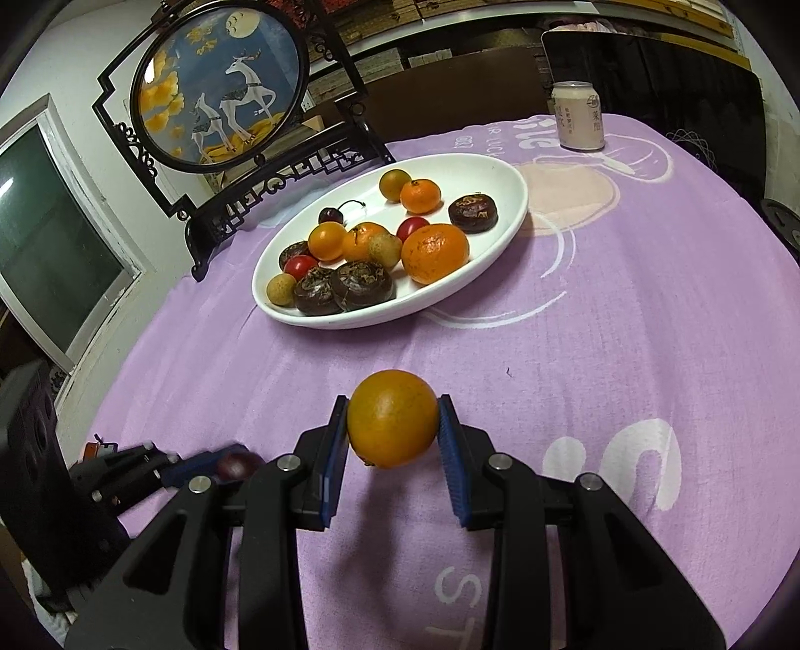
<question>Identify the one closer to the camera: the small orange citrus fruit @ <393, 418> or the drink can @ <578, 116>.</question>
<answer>It looks like the small orange citrus fruit is nearer.</answer>
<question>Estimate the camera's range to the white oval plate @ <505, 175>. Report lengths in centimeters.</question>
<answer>I'd say 23.8 centimeters.</answer>
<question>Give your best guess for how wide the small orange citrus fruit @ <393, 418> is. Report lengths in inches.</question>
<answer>It's about 1.3 inches across.</answer>
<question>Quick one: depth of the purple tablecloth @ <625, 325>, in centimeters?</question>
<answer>Maybe 13.6 centimeters.</answer>
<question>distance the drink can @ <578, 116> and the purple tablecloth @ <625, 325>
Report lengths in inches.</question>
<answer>They're about 11.5 inches apart.</answer>
